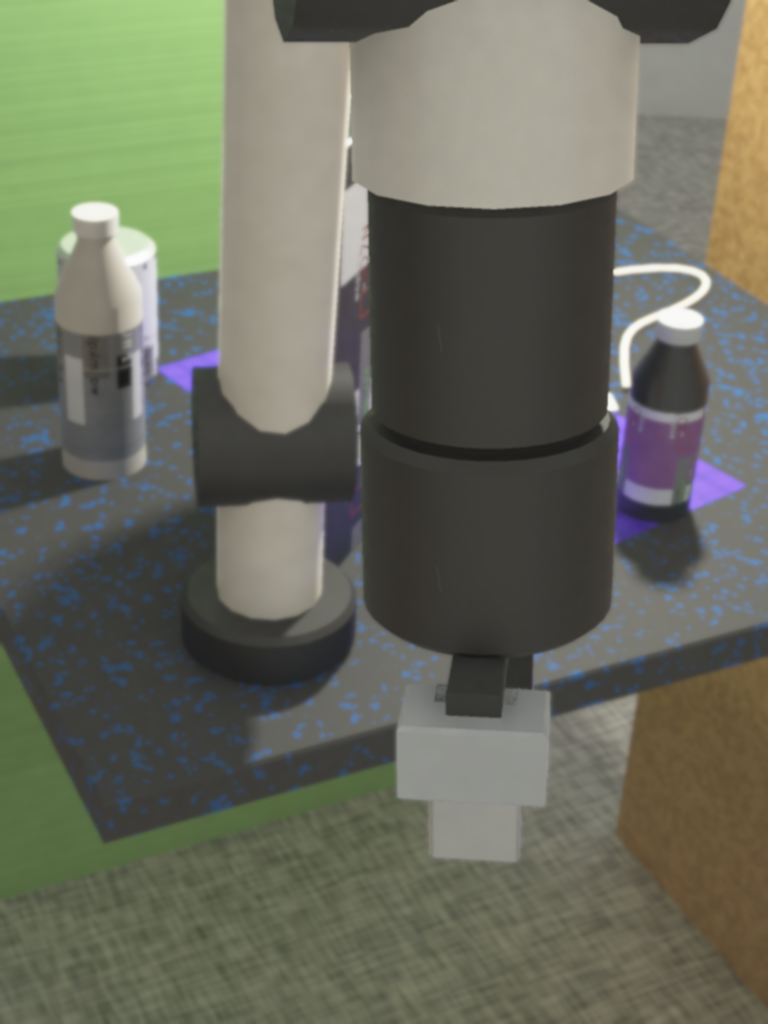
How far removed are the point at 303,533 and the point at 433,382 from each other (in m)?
0.63

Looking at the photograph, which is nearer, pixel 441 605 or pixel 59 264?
pixel 441 605

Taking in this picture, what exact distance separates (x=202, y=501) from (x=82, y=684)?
139mm

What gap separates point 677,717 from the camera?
204.9cm

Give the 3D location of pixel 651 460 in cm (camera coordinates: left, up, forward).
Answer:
(-18.3, 3.5, 119.5)

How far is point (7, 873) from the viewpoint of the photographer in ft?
6.79

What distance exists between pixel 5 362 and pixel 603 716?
50.93 inches

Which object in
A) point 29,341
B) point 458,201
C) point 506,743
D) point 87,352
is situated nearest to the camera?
point 458,201

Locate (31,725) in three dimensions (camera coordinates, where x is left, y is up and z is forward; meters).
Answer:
(0.399, -0.242, 1.976)

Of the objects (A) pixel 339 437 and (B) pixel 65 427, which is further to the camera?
(B) pixel 65 427

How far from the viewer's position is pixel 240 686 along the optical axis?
3.403 feet

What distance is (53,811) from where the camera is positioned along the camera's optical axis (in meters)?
2.05

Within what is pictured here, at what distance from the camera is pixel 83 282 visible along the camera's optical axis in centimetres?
116.2

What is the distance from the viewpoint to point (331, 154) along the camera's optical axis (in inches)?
34.04

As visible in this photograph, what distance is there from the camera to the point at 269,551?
1.01m

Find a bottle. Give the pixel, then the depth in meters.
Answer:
[664,422], 1.178 meters

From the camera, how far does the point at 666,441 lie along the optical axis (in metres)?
1.19

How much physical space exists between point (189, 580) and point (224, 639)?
0.06 meters
